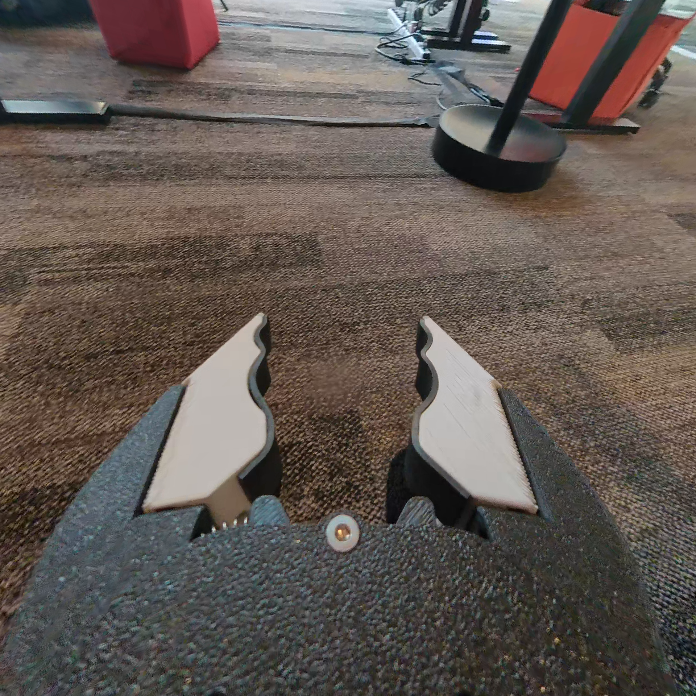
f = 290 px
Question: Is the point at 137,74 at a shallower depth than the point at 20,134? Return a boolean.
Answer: false

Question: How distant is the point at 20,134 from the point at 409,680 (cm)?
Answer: 125.7 cm

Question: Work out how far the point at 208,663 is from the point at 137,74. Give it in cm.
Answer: 158.4 cm

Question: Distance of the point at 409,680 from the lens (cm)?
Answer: 3.8 cm

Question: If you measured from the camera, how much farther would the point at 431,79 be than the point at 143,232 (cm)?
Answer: 69.6 cm

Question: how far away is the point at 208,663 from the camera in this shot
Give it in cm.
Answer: 3.9 cm

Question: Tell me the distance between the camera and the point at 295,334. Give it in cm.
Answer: 50.0 cm

